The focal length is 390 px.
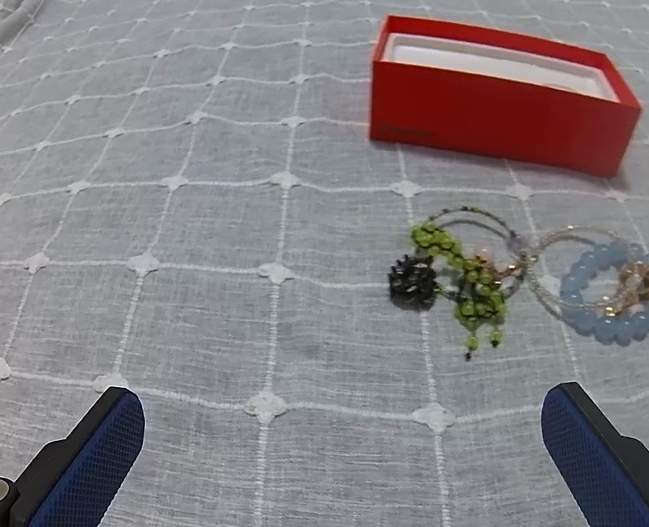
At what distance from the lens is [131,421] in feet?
0.323

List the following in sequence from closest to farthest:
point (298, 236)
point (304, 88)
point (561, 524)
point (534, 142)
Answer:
point (561, 524) → point (298, 236) → point (534, 142) → point (304, 88)

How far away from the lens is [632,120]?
0.246 metres

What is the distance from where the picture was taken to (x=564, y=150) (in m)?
0.272

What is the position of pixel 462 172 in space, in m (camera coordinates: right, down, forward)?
(0.086, -0.057, 0.280)

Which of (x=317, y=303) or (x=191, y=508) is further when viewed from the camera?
(x=317, y=303)

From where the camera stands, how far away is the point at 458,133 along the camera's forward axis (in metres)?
0.284

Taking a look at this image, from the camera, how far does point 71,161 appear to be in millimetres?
307

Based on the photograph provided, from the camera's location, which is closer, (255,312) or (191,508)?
(191,508)

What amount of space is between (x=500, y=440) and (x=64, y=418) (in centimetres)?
18.8

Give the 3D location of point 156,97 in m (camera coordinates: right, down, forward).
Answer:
(-0.143, -0.138, 0.360)

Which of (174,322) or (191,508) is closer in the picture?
(191,508)

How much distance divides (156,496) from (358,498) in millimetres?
78

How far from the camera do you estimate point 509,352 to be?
19.8cm

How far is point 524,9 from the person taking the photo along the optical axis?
50.7 cm

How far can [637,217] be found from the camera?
0.251 m

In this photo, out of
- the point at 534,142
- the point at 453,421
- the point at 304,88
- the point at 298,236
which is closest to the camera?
the point at 453,421

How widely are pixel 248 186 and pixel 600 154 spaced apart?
231mm

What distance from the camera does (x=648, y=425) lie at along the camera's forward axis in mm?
165

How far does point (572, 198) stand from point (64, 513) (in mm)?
296

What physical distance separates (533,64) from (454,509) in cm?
30.8

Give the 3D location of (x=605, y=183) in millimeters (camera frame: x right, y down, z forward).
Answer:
(190, -53, 274)

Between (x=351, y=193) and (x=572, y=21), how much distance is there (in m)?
0.470
